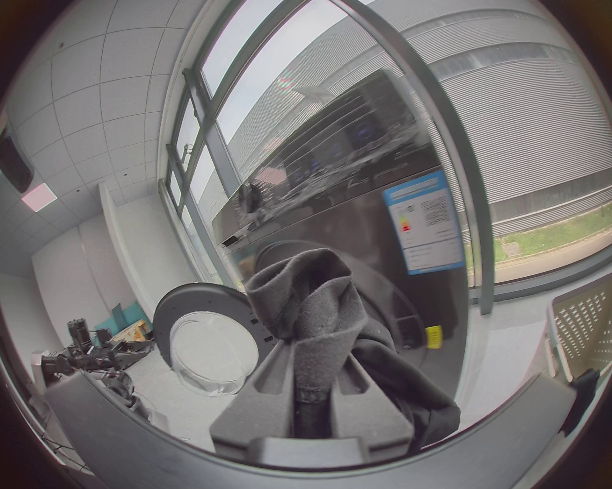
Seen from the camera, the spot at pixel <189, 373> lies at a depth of 39.8 centimetres.
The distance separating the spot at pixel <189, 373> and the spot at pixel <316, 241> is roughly 63.0 centimetres.
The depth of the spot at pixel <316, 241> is 25.6 centimetres.
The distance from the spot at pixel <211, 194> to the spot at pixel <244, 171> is 76.0 centimetres.
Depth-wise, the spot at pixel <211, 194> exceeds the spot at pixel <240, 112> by 72.3 centimetres.
